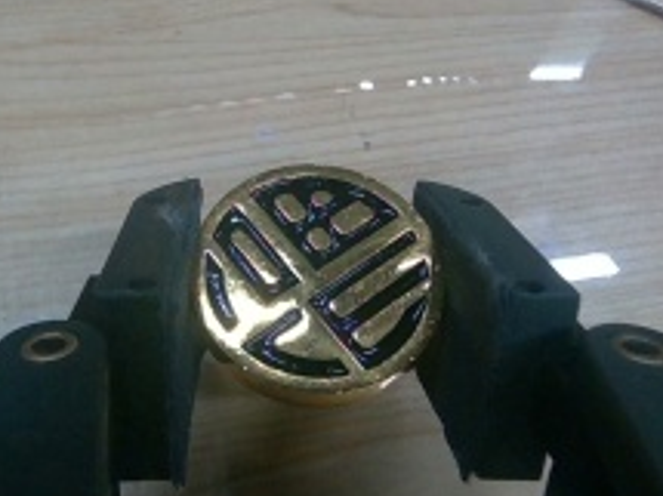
The distance from the camera to the surface at (501, 365) is 7.7 cm.
Taking depth into account, the surface at (272, 66) and the surface at (572, 241) are 7.2 cm apart.
The distance from the camera to the surface at (408, 272) comes out to 7.7 cm.
The vector from the surface at (501, 365) to the surface at (408, 272) has a length of 1.4 cm.
The camera sees the surface at (572, 241) at a depth of 13.6 cm.
Measured from the camera, the surface at (53, 405) is 5.9 cm away.
